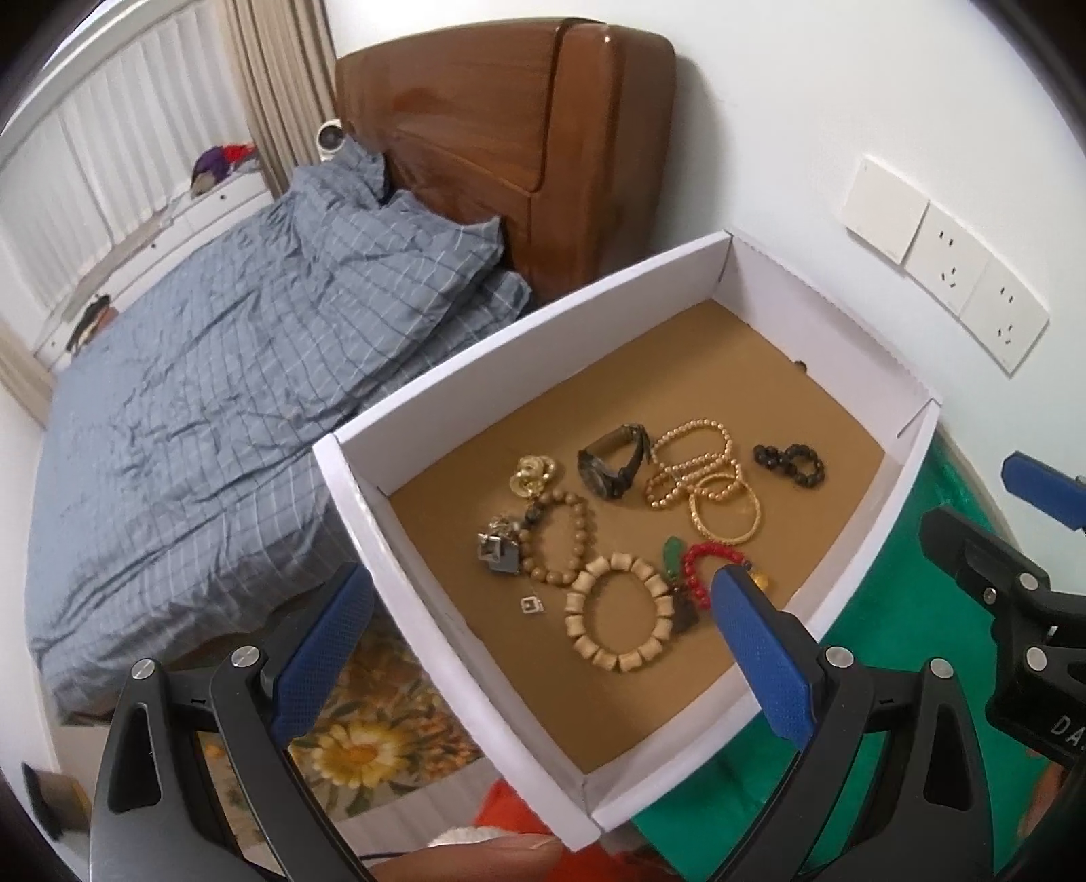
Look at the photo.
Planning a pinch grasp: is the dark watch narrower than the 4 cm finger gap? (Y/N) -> N
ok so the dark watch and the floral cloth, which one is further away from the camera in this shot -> floral cloth
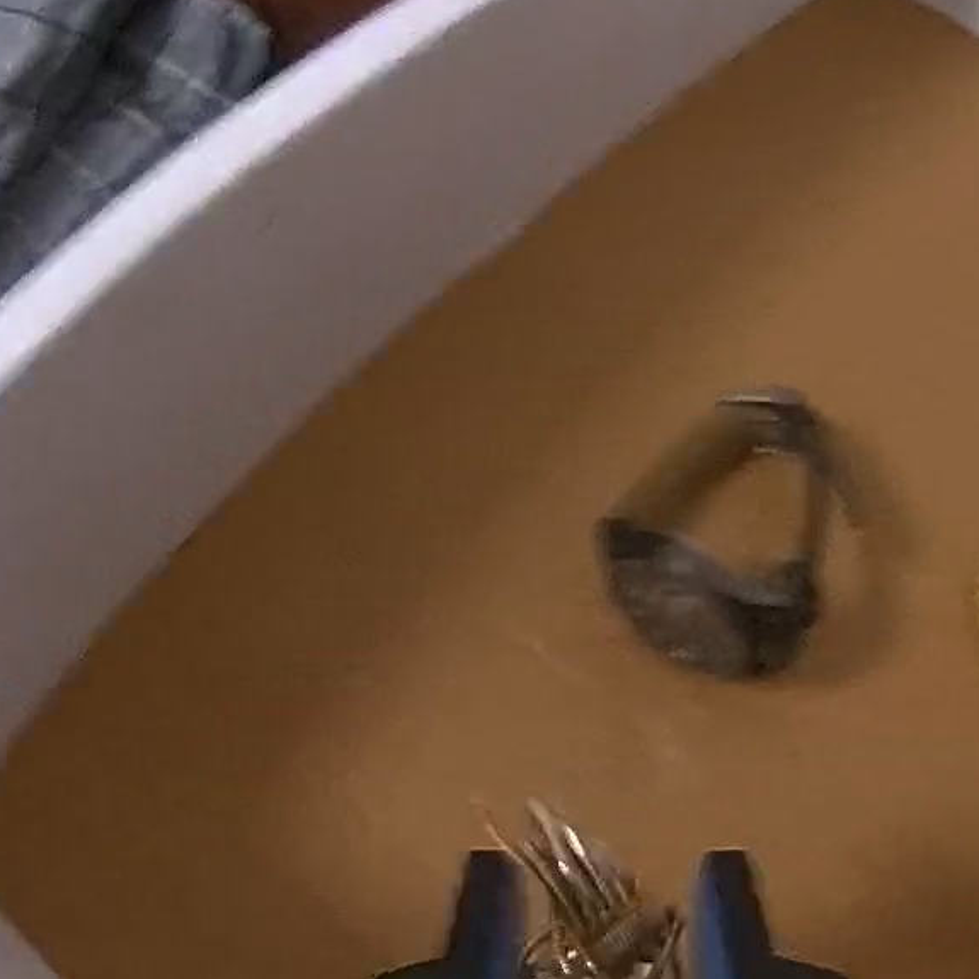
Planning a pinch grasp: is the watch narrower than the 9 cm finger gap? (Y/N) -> Y
